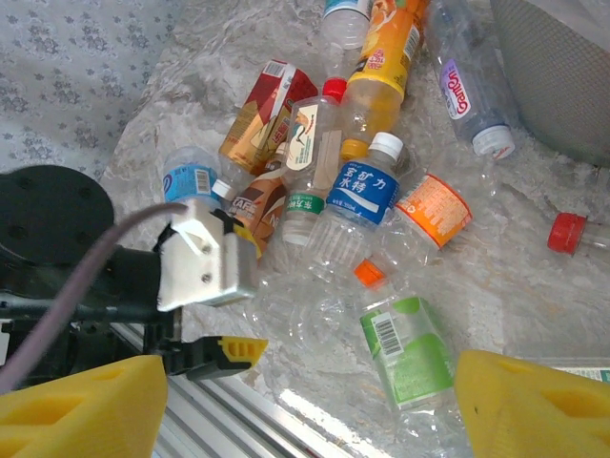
Direction to move the gripper sideways, away from the orange-label bottle seen at 393,42: left.
The gripper lines up with the orange juice bottle seen at 374,95 by moving to the right.
